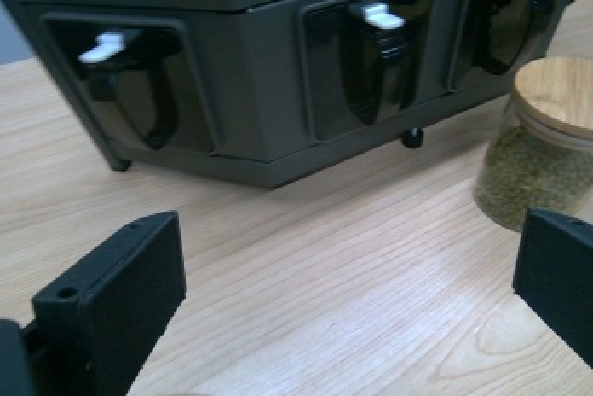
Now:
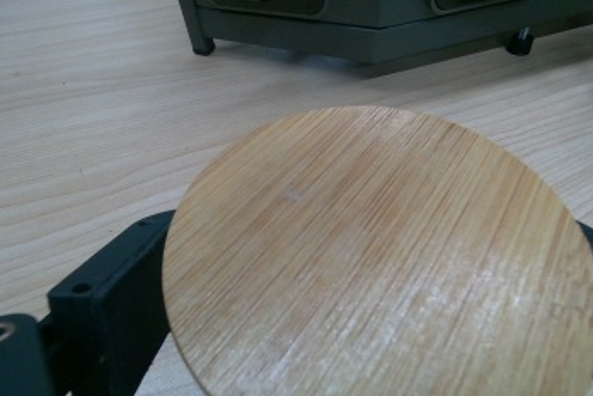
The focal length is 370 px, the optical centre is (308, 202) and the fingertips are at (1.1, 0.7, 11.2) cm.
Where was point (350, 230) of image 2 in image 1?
out of view
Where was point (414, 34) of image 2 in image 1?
[304, 158]
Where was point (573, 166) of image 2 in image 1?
[443, 280]
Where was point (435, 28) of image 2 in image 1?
[322, 150]
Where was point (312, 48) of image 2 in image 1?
[216, 175]
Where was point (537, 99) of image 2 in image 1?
[422, 202]
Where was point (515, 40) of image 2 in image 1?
[408, 135]
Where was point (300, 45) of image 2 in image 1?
[205, 172]
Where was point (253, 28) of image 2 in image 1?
[160, 155]
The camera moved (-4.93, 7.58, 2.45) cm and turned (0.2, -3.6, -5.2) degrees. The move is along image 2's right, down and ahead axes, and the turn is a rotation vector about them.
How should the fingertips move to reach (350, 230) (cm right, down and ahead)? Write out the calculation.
In image 1: out of view, so can't triangulate
Depth ~ 6.2 cm
Right of the camera = (x - centre x) * depth / focal length = (350 - 308) * 6.2 / 370 = 0.7 cm
Down from the camera = (y - centre y) * depth / focal length = (230 - 202) * 6.2 / 370 = 0.5 cm
Offset = (right, down, depth) - fingertips = (0.7, 0.5, 6.2) - (1.1, 0.7, 11.2) = (-0.4, -0.2, -5.0) cm
Would closing now pinch that exact spot? maybe
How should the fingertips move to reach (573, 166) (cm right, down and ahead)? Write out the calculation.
In image 1: (443, 280)
Lens distortion: small
With the camera's turn undone = (443, 280) rotated by (-0.2, 3.6, 5.2) degrees = (462, 297)
Shift in y = 297 - 166 = 131 px
Pixels from centre = 297 - 202 = 95 px
Depth = (focal length * move down - pixels from centre * move ahead) / shift = (370 * 7.58 - 95 * 2.45) / 131 = (2804.6 - 232.75) / 131 = 2571.85 / 131 = 19.6 cm
Right of the camera ~ 14.2 cm
Down from the camera ~ -1.9 cm
Offset = (right, down, depth) - fingertips = (14.2, -1.9, 19.6) - (1.1, 0.7, 11.2) = (13.1, -2.6, 8.4) cm
Would closing now pinch that exact spot? no
